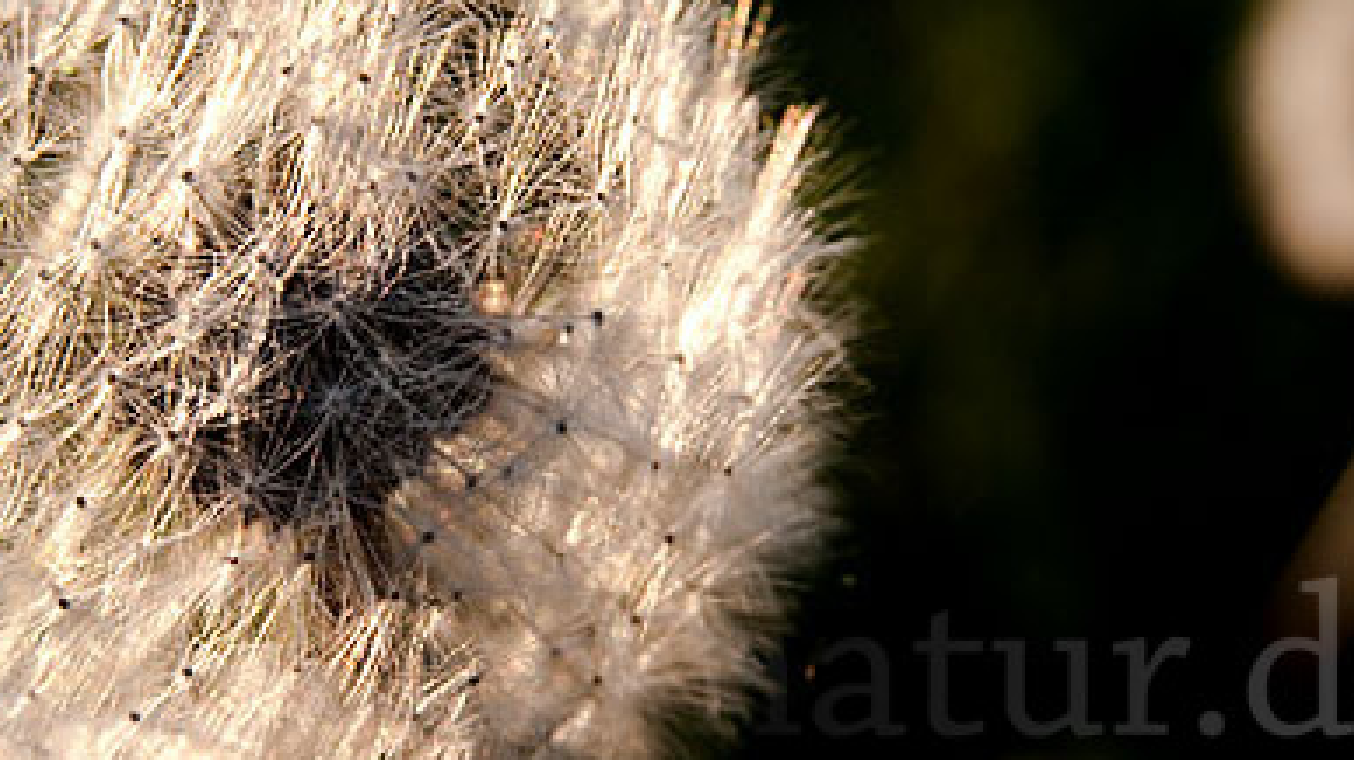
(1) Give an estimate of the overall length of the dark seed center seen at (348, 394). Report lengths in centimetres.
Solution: 1.3 cm
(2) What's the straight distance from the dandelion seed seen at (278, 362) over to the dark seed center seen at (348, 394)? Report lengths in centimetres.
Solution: 0.3 cm
